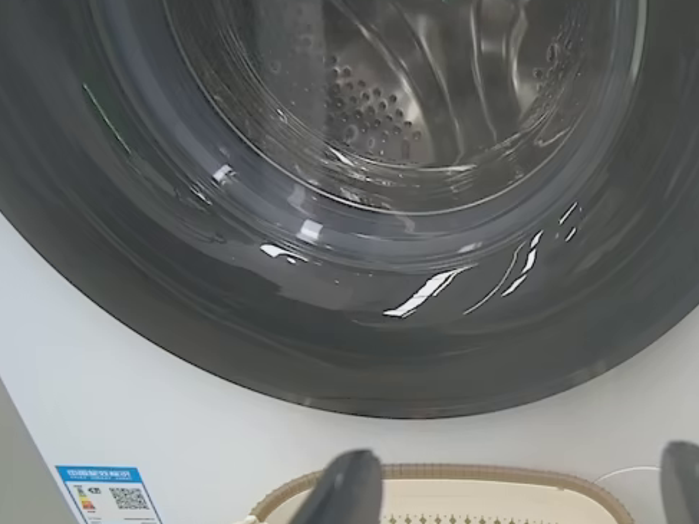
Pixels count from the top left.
(1) For this image, determine the depth of the spot at column 360, row 2. I need it in mm. No need to be exact. Just the number.
Solution: 446
(2) Does the spot at column 586, row 477 or the spot at column 303, row 20 sit farther from the camera?
Solution: spot at column 586, row 477
(3) please estimate depth for the spot at column 501, row 224
I need it in mm. No need to be exact. Just the number.
Solution: 457
(4) What's the length of the vector from the spot at column 501, row 224 to the spot at column 637, row 273? I need it in mm. No need to be exact. Just the number.
Solution: 96
(5) Estimate how far from the lens the spot at column 106, row 201 is. I need it in mm. No need to be exact. Just the number.
Solution: 458
(6) For this image, determine the depth of the spot at column 524, row 226. I need it in mm. No need to be exact. Just the number.
Solution: 445
(7) Along the viewing direction, how far away is the spot at column 637, row 273? I need it in mm. No need to be exact. Just the number.
Solution: 400
